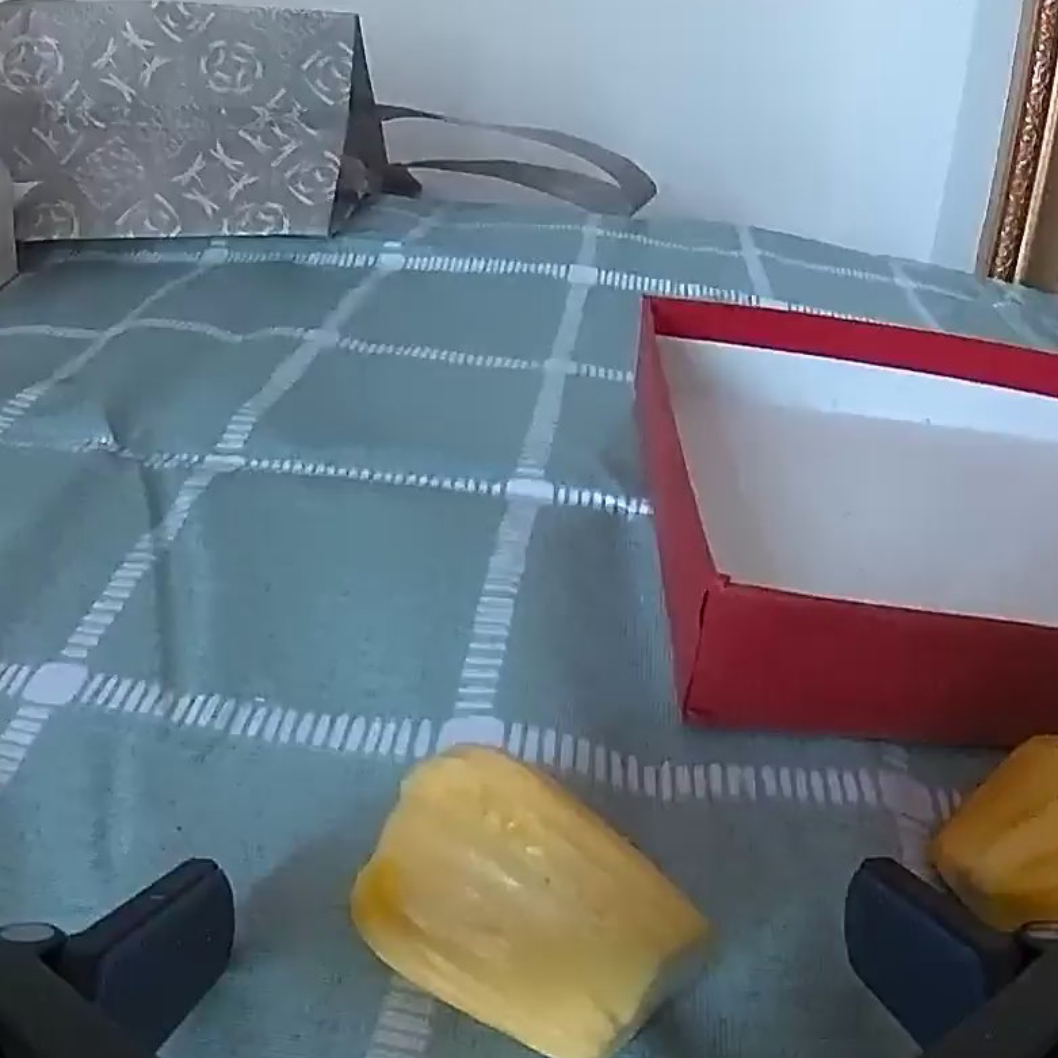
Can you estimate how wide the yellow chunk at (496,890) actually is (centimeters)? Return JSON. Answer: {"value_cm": 4.6}
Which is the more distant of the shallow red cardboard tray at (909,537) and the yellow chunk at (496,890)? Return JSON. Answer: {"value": "shallow red cardboard tray"}
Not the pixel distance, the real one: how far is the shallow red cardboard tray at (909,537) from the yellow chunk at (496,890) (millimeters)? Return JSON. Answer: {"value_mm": 190}
